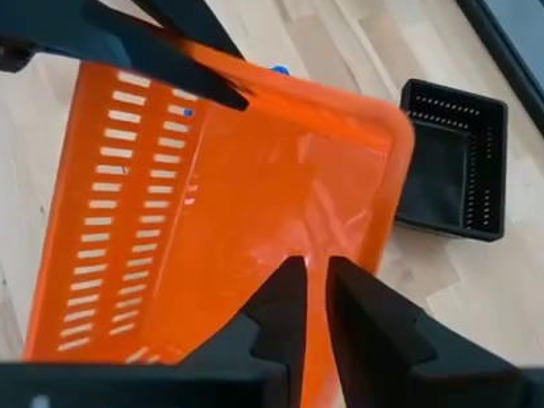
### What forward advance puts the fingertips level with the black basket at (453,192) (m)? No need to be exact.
0.36 metres

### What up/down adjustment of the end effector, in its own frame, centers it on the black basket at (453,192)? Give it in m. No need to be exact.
0.09 metres down

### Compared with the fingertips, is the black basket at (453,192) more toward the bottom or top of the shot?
top

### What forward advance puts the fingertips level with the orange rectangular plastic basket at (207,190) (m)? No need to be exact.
0.09 metres

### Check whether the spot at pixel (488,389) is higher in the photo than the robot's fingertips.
no

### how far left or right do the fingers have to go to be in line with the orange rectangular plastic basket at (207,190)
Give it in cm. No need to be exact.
4 centimetres left

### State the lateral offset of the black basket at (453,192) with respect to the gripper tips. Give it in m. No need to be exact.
0.19 metres right

